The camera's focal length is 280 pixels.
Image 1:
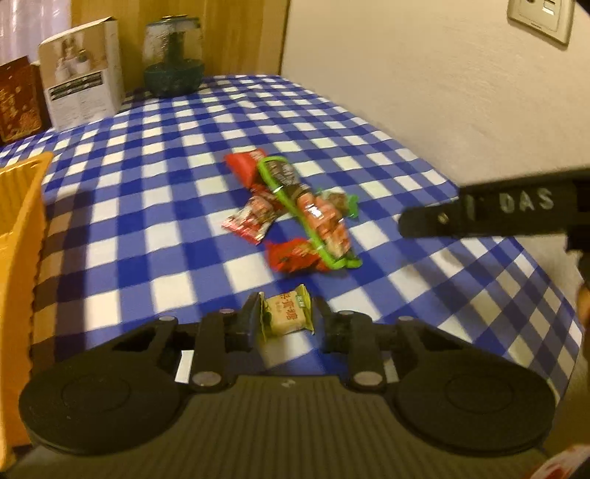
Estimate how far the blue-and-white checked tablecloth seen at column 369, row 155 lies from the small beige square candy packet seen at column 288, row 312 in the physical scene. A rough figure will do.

~268mm

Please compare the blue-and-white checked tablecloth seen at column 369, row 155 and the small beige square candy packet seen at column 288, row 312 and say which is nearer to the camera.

The small beige square candy packet

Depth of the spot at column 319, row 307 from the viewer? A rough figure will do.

~119mm

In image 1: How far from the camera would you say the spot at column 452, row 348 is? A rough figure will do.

~70mm

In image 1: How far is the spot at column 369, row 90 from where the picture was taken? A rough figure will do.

~409mm

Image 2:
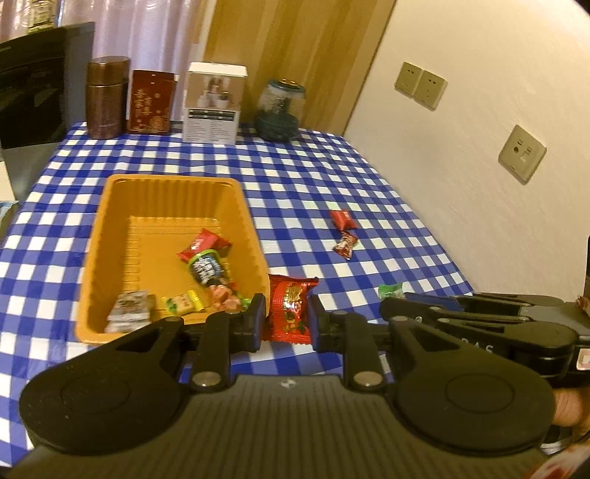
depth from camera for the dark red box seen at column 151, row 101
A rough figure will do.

~532mm

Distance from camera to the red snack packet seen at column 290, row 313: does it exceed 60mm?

Yes

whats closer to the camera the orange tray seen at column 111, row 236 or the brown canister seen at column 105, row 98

The orange tray

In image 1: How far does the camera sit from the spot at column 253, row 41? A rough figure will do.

~536mm

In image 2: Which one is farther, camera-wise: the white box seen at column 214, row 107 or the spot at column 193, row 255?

The white box seen at column 214, row 107

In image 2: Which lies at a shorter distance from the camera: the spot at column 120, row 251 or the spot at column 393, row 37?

The spot at column 120, row 251

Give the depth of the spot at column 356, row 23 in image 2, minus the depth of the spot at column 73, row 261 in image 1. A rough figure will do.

437mm

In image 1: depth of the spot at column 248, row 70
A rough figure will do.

~588mm

